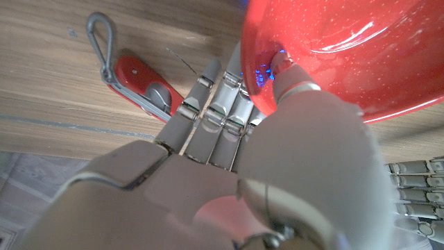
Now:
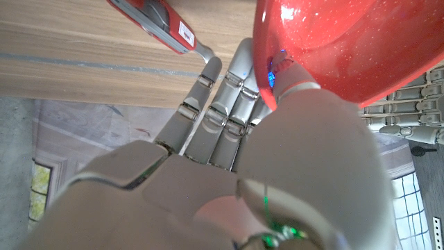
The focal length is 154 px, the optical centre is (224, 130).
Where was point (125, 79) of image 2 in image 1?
[118, 141]
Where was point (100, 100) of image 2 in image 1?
[87, 157]
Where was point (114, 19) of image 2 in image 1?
[115, 94]
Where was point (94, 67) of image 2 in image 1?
[86, 129]
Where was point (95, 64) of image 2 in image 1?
[87, 127]
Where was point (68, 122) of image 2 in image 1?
[42, 180]
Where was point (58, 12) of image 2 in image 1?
[58, 86]
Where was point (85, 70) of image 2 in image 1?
[76, 132]
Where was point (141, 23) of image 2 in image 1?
[141, 105]
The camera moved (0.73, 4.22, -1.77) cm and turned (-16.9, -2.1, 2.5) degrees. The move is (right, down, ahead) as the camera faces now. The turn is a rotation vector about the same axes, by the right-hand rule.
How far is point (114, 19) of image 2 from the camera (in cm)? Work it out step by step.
In image 1: (115, 94)
Lens distortion: small, but non-square pixels can throw off triangulation
Depth ≈ 20.9 cm
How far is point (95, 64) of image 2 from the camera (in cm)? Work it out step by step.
In image 1: (87, 127)
Lens distortion: small, but non-square pixels can throw off triangulation
Depth ≈ 31.0 cm
